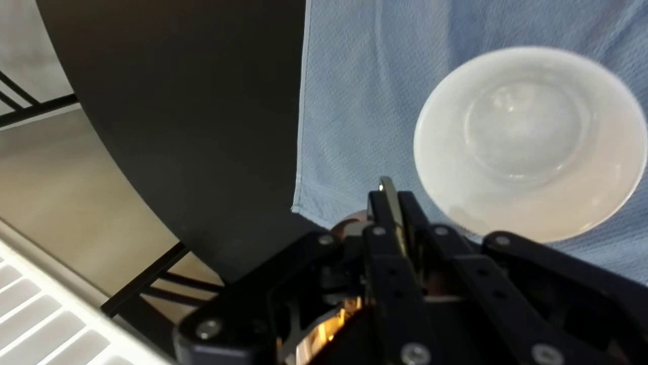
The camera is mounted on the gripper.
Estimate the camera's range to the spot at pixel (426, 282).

129 millimeters

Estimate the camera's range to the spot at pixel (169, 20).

508 millimeters

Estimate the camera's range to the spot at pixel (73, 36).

626 millimeters

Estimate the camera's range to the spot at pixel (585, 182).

305 millimeters

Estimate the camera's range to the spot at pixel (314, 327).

116 millimeters

